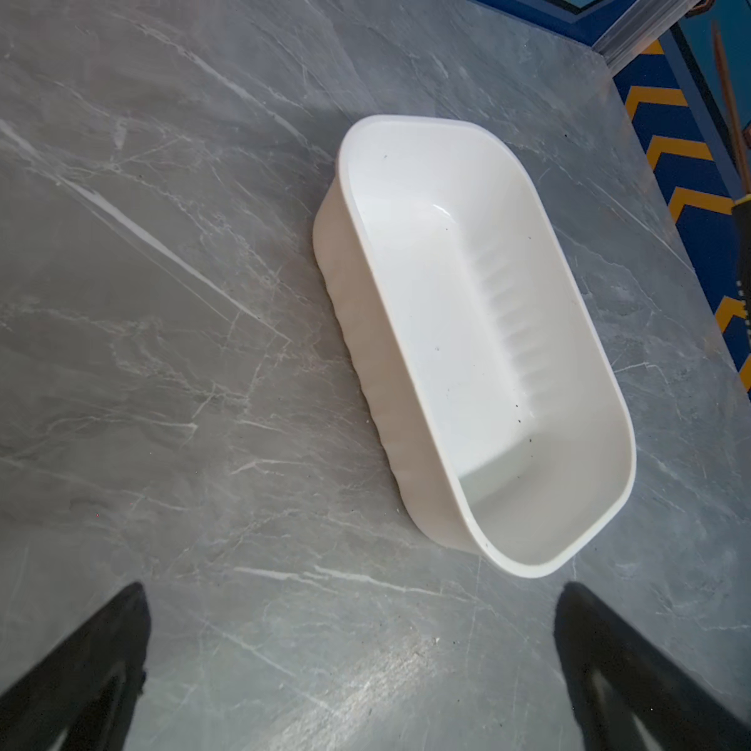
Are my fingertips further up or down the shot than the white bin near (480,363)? down
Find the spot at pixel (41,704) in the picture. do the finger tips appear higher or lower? higher
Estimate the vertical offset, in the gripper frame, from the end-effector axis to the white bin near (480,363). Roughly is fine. 50 millimeters down
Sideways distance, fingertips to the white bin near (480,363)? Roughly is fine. 94 millimeters to the right
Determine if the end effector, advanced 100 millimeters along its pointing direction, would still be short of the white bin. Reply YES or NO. YES
